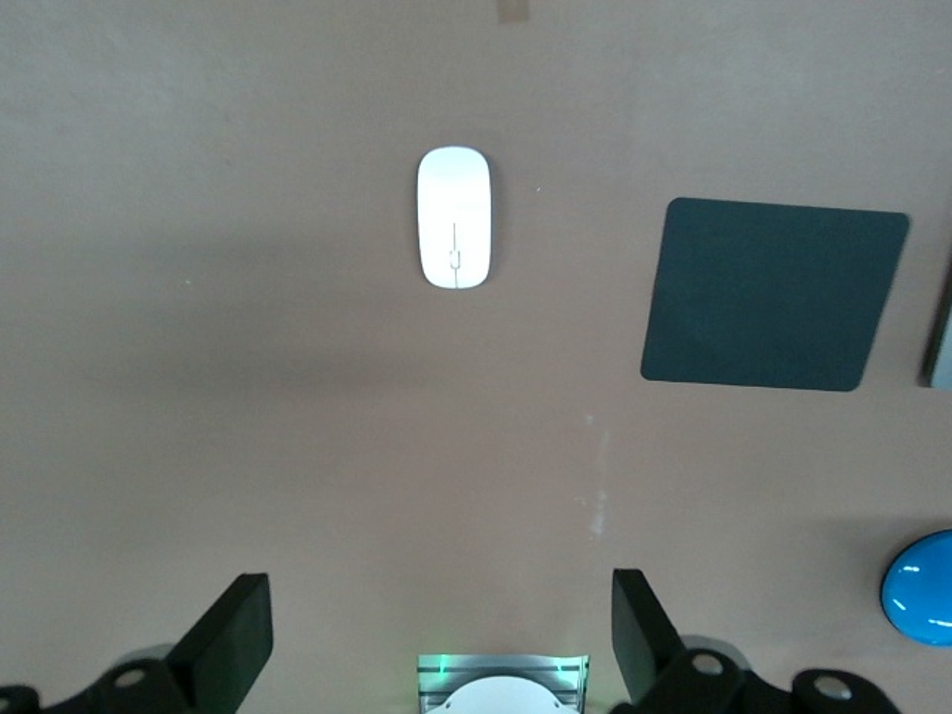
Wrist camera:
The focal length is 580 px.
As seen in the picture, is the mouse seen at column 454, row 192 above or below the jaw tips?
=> Above
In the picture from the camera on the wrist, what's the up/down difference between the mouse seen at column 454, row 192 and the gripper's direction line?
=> Up by 171 mm
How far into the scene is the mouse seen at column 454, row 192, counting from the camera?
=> Approximately 456 mm
